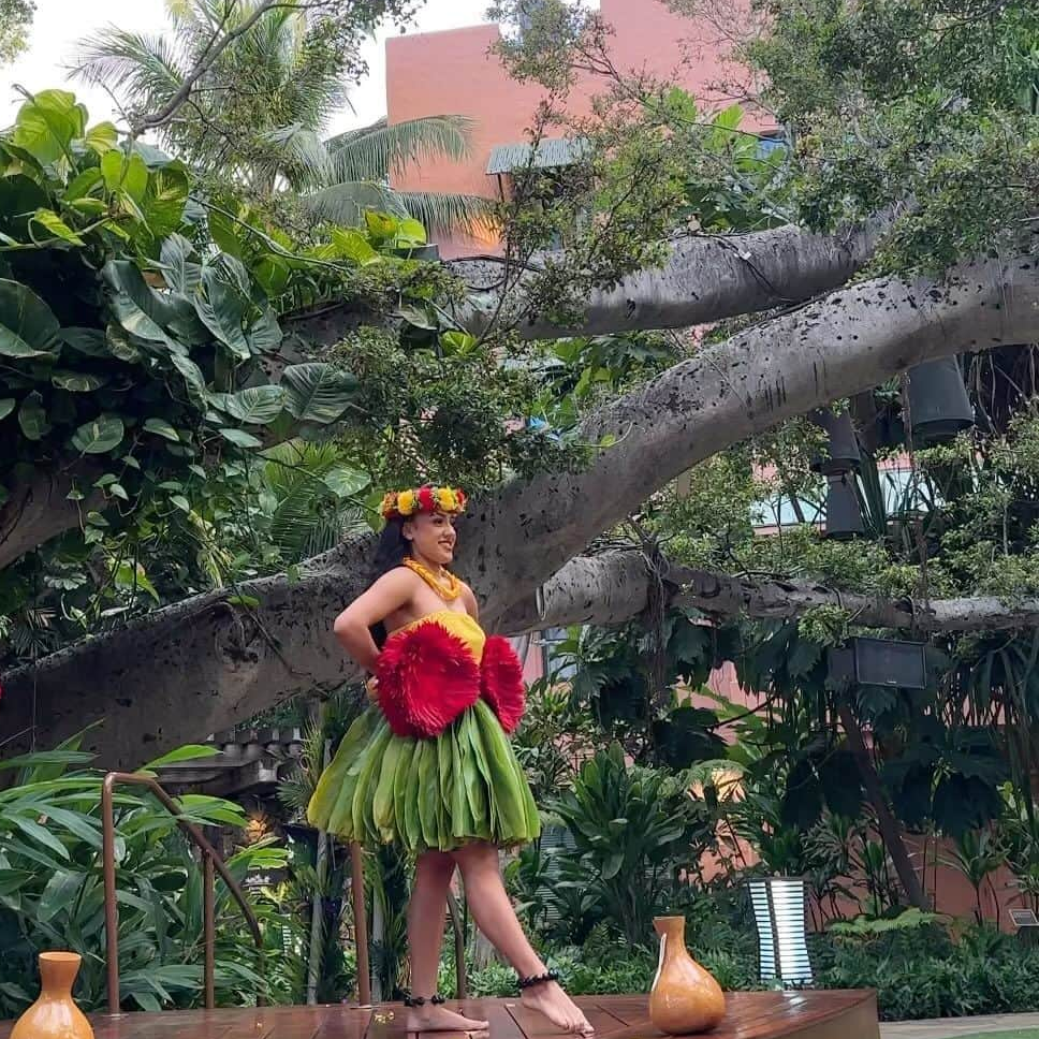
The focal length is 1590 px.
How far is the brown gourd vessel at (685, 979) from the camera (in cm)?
366.0
